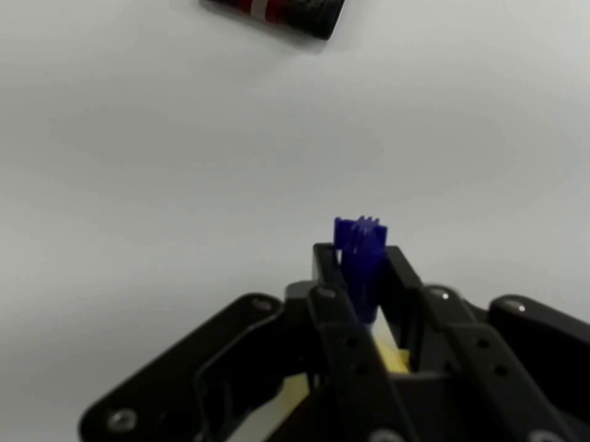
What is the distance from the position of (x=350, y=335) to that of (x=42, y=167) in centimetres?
26.6

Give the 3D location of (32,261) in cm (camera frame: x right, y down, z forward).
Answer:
(-17.5, 2.7, 29.3)

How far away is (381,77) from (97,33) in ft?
0.607

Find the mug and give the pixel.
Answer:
[394, 357]

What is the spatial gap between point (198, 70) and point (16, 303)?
0.647 feet

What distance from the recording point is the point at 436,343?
0.112 meters

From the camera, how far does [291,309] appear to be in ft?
0.421

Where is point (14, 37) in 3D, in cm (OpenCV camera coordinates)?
(-17.9, -11.7, 28.2)

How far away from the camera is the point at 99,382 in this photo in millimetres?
300

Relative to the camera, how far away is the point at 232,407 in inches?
4.27

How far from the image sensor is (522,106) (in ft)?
0.992

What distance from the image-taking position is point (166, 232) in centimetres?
29.6

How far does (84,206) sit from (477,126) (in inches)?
10.39

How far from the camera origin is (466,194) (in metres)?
0.304

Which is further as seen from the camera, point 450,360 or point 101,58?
point 101,58

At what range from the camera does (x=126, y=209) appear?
11.56 inches

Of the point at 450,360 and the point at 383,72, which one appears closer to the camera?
the point at 450,360
